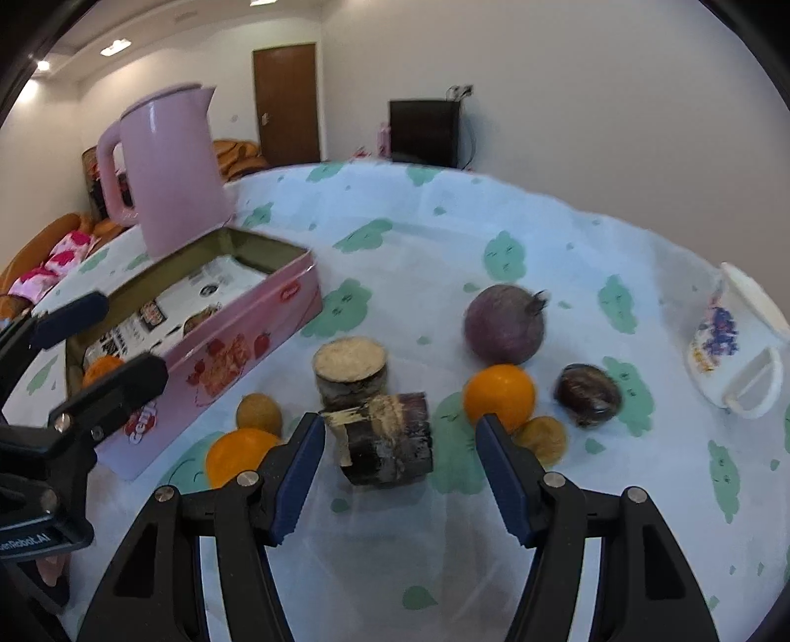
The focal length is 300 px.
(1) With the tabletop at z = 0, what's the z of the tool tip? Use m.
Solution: I'd estimate 0.021 m.
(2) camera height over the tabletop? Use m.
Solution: It's 0.138 m up.
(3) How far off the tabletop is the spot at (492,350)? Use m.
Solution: It's 0.020 m up.
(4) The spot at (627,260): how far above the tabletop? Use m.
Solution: Its height is 0.033 m.
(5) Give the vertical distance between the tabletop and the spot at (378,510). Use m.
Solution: It's 0.000 m up.
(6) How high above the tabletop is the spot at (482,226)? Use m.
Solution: It's 0.021 m up.
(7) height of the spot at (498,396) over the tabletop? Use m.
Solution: Its height is 0.025 m.
